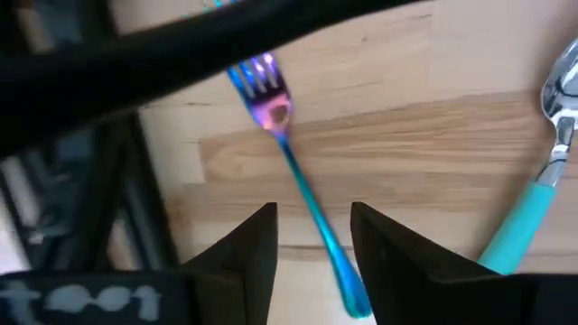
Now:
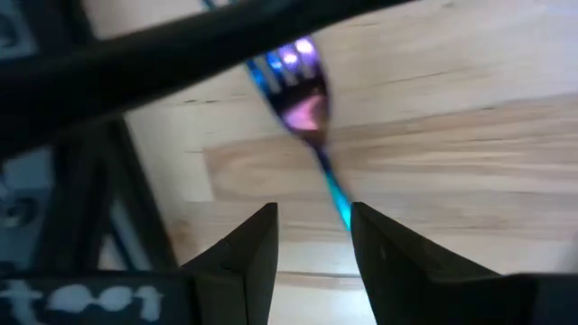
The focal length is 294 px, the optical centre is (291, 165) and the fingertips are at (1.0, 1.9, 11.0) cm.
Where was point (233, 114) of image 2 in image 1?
[221, 113]
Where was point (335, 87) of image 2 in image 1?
[292, 94]
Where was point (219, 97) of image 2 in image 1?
[210, 100]
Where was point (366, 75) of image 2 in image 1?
[313, 85]
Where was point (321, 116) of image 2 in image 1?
[284, 115]
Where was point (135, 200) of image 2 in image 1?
[143, 183]
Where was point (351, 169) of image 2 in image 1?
[308, 156]
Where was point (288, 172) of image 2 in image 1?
[261, 159]
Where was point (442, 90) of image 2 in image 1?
[368, 96]
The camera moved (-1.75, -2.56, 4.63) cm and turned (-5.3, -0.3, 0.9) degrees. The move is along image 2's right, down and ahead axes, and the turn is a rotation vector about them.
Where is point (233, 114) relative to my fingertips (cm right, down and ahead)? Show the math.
Match in image 1: (221, 113)
Lens distortion: small
With the camera's turn undone = (221, 113) rotated by (5.3, 0.3, -0.9) degrees = (220, 86)
Disparity in y = 86 - 114 = -28 px
Pixels from centre = 86 - 165 = -79 px
Depth = (focal length * move down - pixels from centre * move ahead) / disparity = (294 * (-2.56) - (-79) * 4.63) / (-28) = (-752.64 - (-365.77)) / (-28) = -386.87 / (-28) = 13.8 cm
Right of the camera = (x - centre x) * depth / focal length = (233 - 291) * 13.8 / 294 = -2.7 cm
Down from the camera = (y - centre y) * depth / focal length = (114 - 165) * 13.8 / 294 = -2.4 cm
Offset = (right, down, depth) - fingertips = (-2.7, -2.4, 13.8) - (1.0, 1.9, 11.0) = (-3.7, -4.3, 2.8) cm
Between the fingers? no
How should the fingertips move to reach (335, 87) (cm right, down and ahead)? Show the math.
Match in image 1: (292, 94)
Lens distortion: small
With the camera's turn undone = (292, 94) rotated by (5.3, 0.3, -0.9) degrees = (292, 64)
Disparity in x = 292 - 335 = -43 px
Pixels from centre = 292 - 291 = 1 px
Depth = (focal length * move right - pixels from centre * move ahead) / disparity = (294 * (-1.75) - 1 * 4.63) / (-43) = (-514.5 - 4.63) / (-43) = -519.13 / (-43) = 12.1 cm
Right of the camera = (x - centre x) * depth / focal length = (335 - 291) * 12.1 / 294 = 1.8 cm
Down from the camera = (y - centre y) * depth / focal length = (87 - 165) * 12.1 / 294 = -3.2 cm
Offset = (right, down, depth) - fingertips = (1.8, -3.2, 12.1) - (1.0, 1.9, 11.0) = (0.8, -5.1, 1.1) cm
Between the fingers? no
